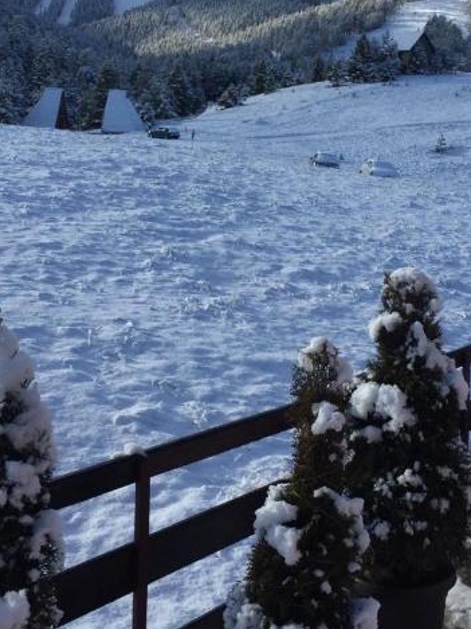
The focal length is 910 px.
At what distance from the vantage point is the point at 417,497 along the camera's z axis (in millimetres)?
3990

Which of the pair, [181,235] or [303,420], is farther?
[181,235]

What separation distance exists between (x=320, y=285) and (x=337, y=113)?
44.1 m

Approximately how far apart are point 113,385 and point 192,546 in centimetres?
494

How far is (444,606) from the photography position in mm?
4434

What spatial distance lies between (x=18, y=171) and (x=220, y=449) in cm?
1617

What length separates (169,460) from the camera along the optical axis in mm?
3449

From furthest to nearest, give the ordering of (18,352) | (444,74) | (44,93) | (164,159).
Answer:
(444,74)
(44,93)
(164,159)
(18,352)

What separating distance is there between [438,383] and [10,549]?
7.25 feet

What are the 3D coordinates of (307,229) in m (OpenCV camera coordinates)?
(1.35, -1.59, 16.97)

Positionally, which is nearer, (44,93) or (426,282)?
(426,282)

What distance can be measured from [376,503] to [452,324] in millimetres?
7590

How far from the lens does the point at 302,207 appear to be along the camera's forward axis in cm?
1938

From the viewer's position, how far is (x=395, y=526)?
4.02 metres

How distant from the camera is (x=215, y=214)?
17060mm

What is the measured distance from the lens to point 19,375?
97.5 inches

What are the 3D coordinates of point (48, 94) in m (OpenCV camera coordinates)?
(-12.09, -14.24, 59.07)

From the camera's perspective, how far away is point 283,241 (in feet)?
50.9

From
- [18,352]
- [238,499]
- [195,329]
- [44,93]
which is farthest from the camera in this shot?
[44,93]

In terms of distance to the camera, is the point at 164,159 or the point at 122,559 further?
the point at 164,159

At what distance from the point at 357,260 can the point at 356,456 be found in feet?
34.8

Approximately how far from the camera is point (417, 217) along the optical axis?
65.6ft

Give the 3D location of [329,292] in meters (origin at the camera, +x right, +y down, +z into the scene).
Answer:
(1.30, -0.31, 12.62)
